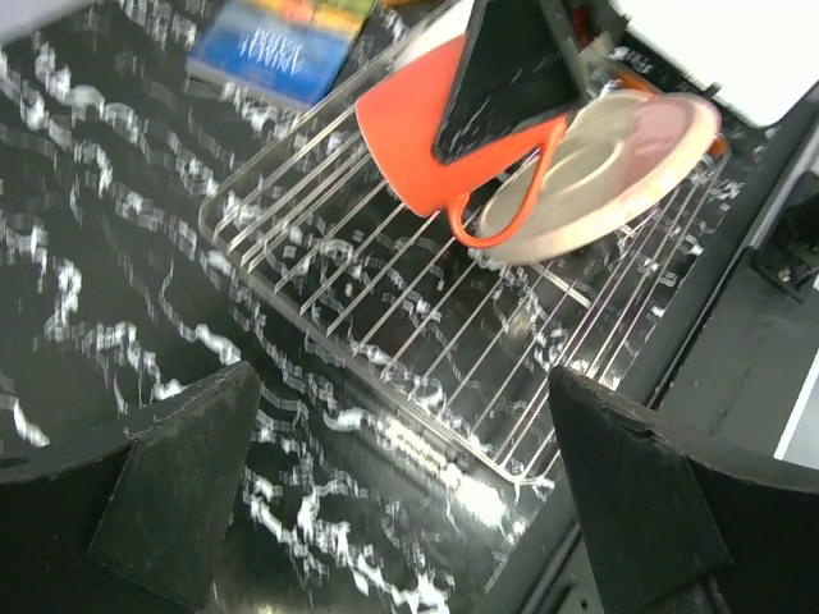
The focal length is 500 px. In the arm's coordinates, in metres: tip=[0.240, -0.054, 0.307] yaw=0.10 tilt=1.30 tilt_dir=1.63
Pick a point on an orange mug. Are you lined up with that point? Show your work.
Orange mug: pixel (399, 114)
Where the gripper would land if it went straight down: (353, 480)
Gap right in the image ≈ 0.002 m
Gap up in the image ≈ 0.163 m
Image right, in the arm's axes = (cos(yaw), sin(yaw)) = (cos(0.10), sin(0.10)) = (0.995, 0.100)
Image up, in the arm's axes = (-sin(yaw), cos(yaw)) = (-0.100, 0.995)
Move = gap right × image right + gap up × image up = 0.002 × (0.995, 0.100) + 0.163 × (-0.100, 0.995) = (-0.014, 0.162) m
Target = tip + move = (0.240, -0.054) + (-0.014, 0.162) = (0.226, 0.108) m
Distance to move = √((-0.014)² + 0.162²) = 0.163 m
Lined up (within 0.02 m)? 0.163 ≥ 0.02, so no
